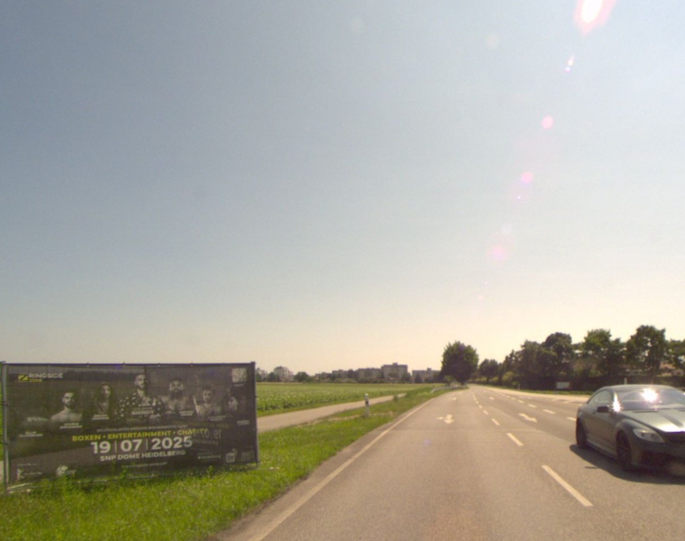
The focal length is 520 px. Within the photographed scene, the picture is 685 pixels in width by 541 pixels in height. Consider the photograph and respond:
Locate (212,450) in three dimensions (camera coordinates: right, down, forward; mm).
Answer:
(-2117, 3007, 8777)

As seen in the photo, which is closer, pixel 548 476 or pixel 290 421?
pixel 548 476

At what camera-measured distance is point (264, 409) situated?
29.1 meters

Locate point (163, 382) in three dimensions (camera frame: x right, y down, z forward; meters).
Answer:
(-2.75, 1.84, 8.79)

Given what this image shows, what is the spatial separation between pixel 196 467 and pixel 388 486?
10.4 feet

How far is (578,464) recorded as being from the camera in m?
8.70

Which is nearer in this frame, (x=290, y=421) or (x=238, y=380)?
(x=238, y=380)

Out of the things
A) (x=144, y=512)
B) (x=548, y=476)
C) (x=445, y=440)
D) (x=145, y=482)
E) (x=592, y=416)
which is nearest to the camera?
(x=144, y=512)

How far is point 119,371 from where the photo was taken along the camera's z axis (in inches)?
342

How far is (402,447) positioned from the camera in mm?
12489

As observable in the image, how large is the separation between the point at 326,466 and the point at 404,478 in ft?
6.64

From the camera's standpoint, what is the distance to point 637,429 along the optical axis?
8021 millimetres

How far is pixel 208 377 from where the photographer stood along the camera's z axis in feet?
29.3

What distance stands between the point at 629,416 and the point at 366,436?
27.3 ft

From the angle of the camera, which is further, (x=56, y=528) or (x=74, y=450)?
(x=74, y=450)

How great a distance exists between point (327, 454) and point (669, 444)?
7.00m

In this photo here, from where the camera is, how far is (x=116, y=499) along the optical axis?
7.40m

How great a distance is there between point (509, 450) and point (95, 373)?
27.0 ft

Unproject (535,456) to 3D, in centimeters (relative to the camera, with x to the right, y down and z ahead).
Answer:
(412, 387, 995)

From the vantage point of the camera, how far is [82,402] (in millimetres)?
8432

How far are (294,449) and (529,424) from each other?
9357 mm

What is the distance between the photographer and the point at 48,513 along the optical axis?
665 centimetres

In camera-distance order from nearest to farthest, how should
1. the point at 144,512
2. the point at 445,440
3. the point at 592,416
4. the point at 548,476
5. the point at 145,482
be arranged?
the point at 144,512
the point at 548,476
the point at 145,482
the point at 592,416
the point at 445,440
